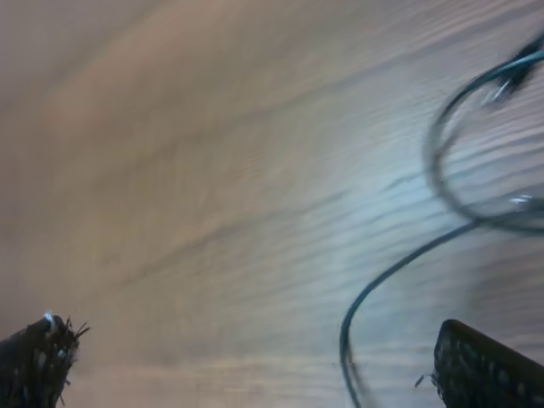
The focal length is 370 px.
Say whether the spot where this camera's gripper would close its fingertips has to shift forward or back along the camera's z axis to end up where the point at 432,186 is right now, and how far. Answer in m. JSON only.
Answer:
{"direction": "forward", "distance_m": 0.173}

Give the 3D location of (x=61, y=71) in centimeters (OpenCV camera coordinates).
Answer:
(-26.8, -16.8, 45.5)

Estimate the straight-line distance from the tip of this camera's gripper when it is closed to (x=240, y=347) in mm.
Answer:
251

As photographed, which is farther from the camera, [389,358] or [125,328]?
[125,328]

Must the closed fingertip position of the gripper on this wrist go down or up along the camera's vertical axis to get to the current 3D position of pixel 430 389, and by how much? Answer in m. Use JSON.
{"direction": "down", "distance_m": 0.096}

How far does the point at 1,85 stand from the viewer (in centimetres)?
48.4

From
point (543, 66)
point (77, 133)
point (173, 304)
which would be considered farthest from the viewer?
point (77, 133)

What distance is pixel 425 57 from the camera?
0.898 feet

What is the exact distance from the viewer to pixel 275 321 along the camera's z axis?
0.314m

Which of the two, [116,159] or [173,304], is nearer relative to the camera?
[173,304]

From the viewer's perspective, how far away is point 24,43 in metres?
0.437

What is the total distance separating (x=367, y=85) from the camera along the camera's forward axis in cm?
29.1

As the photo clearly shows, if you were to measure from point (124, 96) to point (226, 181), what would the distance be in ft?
0.559

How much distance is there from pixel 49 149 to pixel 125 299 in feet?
0.740

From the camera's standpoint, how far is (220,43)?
35.2 centimetres

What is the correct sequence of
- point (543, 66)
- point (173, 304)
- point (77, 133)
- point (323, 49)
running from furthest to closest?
point (77, 133), point (173, 304), point (323, 49), point (543, 66)

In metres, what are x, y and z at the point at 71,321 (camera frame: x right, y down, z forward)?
(-0.236, 0.139, 0.424)

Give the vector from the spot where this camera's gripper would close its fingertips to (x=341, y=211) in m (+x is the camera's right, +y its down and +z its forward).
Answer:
(0.059, -0.029, 0.200)

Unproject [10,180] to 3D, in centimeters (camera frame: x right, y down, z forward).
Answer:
(-36.1, -3.2, 49.1)

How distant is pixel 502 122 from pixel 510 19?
0.231ft

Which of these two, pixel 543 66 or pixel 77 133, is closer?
pixel 543 66

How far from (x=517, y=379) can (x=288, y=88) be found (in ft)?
0.937

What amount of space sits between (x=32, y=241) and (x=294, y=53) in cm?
40.4

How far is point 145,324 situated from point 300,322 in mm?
172

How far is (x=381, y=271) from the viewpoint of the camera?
11.00 inches

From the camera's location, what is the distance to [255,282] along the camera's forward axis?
32.4cm

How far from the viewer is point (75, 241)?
1.403 ft
